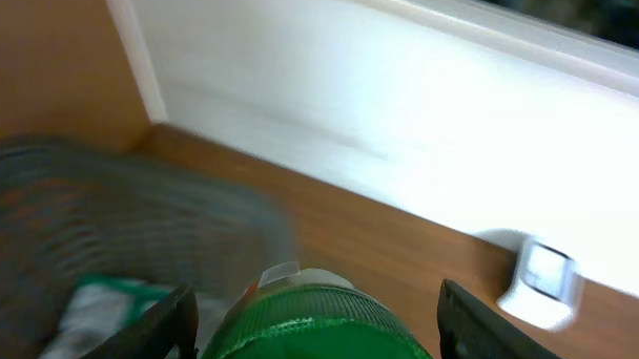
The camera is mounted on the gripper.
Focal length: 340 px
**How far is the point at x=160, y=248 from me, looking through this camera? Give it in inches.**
16.1

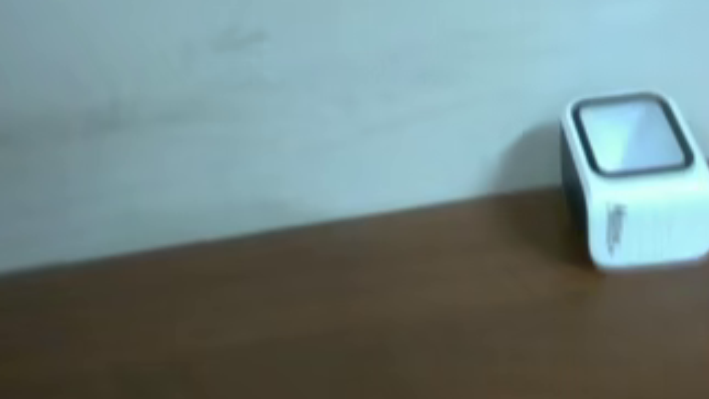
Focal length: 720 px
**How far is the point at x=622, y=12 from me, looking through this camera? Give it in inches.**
22.3

